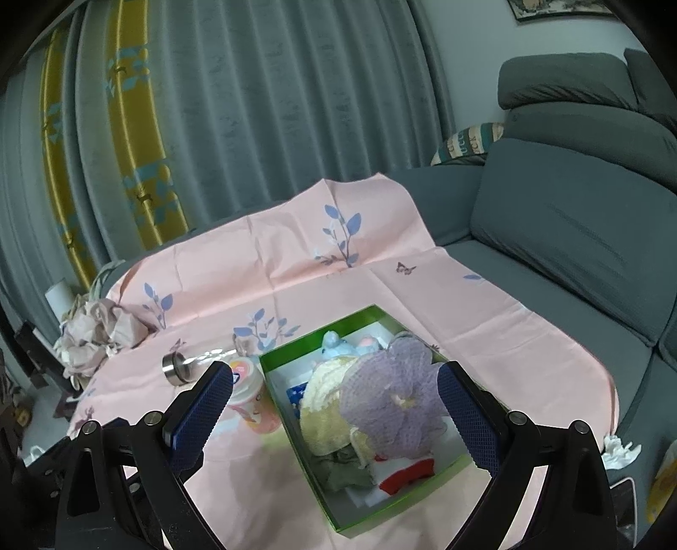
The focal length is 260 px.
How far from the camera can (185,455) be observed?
0.203 ft

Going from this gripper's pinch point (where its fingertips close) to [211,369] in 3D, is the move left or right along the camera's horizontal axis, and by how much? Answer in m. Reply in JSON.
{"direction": "left", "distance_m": 0.054}

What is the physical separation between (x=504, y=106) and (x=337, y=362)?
0.99 metres

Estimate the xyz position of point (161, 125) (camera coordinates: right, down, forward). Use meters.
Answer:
(-0.744, -0.699, 0.759)

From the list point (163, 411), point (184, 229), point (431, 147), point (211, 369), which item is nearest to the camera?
point (211, 369)

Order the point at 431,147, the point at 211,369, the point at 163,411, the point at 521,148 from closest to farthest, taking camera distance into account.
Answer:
the point at 211,369
the point at 163,411
the point at 521,148
the point at 431,147

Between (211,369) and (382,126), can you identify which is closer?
(211,369)

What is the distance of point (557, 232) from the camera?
1.409ft

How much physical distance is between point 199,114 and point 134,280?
724 millimetres

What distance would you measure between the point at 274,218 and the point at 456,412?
0.69 metres

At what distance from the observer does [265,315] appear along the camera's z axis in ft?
1.89

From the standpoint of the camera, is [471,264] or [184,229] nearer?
[471,264]

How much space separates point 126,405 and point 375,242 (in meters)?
0.74

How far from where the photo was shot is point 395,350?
24.0 centimetres

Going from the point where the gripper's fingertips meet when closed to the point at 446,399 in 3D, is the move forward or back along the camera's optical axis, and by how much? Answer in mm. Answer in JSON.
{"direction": "back", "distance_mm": 30}

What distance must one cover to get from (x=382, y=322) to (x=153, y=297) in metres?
0.65

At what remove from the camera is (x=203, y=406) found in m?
0.08

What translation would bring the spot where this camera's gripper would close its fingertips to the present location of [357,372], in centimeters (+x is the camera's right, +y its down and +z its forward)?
(2.0, 4.5, 11.8)

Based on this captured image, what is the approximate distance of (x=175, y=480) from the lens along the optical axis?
0.04 meters

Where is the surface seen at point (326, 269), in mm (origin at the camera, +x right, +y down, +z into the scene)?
(-27, -53, 695)

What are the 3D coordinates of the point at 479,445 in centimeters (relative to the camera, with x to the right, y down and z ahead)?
(4.8, 5.2, 6.7)

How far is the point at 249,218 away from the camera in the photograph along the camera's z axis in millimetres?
694

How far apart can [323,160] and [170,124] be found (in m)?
0.71

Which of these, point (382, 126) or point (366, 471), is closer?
point (366, 471)

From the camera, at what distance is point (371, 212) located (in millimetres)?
686

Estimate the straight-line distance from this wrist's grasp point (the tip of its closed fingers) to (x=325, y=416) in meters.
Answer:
0.15

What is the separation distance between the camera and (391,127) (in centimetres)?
107.8
